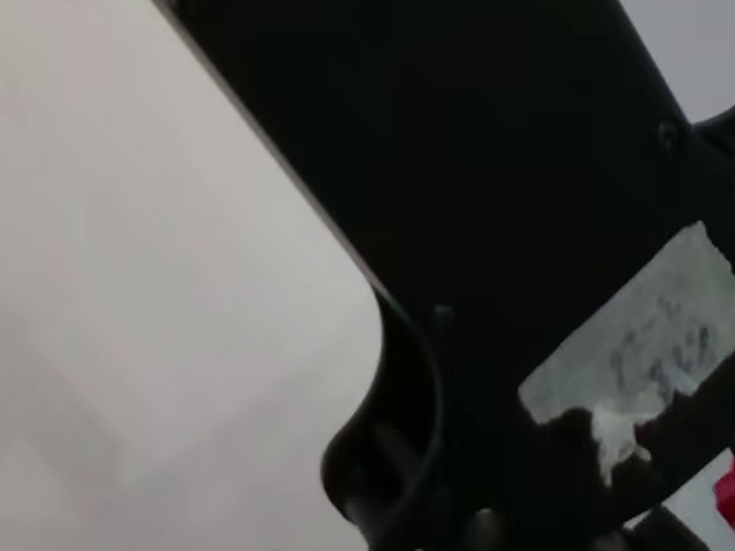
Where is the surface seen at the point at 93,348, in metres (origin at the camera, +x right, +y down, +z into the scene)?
(-0.078, 0.020, 0.378)

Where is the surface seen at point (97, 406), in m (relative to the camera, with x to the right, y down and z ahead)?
(-0.074, 0.036, 0.367)

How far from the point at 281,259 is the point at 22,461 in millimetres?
124

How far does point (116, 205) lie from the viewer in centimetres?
41.2

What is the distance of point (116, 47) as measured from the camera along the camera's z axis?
455 mm

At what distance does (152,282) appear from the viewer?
1.320ft

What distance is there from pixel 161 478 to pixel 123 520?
19 millimetres

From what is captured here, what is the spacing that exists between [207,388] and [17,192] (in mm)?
82

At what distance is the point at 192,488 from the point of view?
36.6cm

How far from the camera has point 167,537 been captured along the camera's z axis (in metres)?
0.351

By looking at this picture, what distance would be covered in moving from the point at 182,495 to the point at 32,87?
0.146m

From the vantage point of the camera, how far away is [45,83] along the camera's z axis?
425mm

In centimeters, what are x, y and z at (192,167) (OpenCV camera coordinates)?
(-5.9, -3.7, 44.0)

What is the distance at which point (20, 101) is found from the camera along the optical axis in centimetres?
41.4

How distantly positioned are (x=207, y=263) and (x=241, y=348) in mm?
31

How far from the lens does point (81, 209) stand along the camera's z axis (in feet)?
1.323

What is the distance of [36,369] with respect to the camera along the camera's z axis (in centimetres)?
36.4
